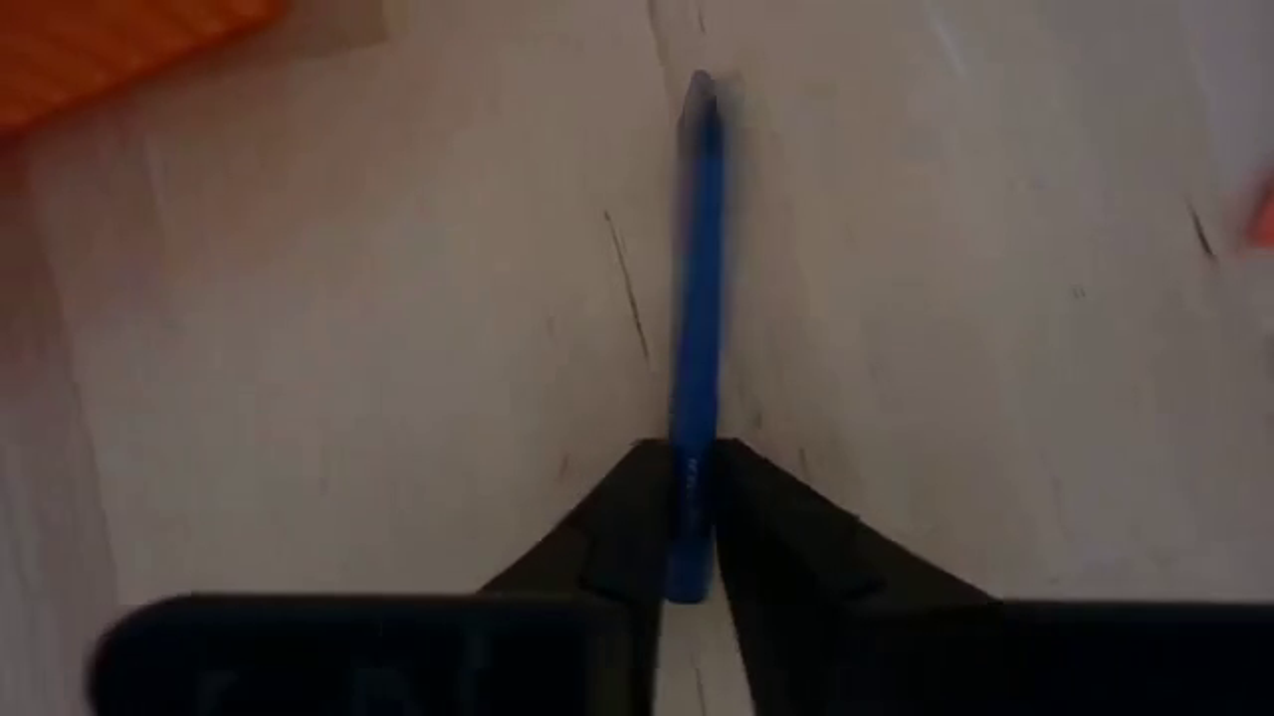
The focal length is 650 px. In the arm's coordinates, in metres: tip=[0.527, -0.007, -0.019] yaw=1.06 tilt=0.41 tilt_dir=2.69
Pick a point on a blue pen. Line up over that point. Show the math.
Blue pen: pixel (697, 368)
Spot straight below the gripper: (700, 475)
Offset right in the picture ≈ -0.002 m
Offset up in the picture ≈ 0.016 m
Picture right, in the arm's axes = (cos(yaw), sin(yaw)) = (cos(1.06), sin(1.06)) = (0.489, 0.872)
Picture up, in the arm's axes = (-sin(yaw), cos(yaw)) = (-0.872, 0.489)
Move = offset right × picture right + offset up × picture up = -0.002 × (0.489, 0.872) + 0.016 × (-0.872, 0.489) = (-0.015, 0.006) m
Target = tip + move = (0.527, -0.007) + (-0.015, 0.006) = (0.512, -0.001) m
Distance to move = √((-0.015)² + 0.006²) = 0.016 m
Lined up before the move (within 0.02 m)? 0.016 < 0.02, so yes
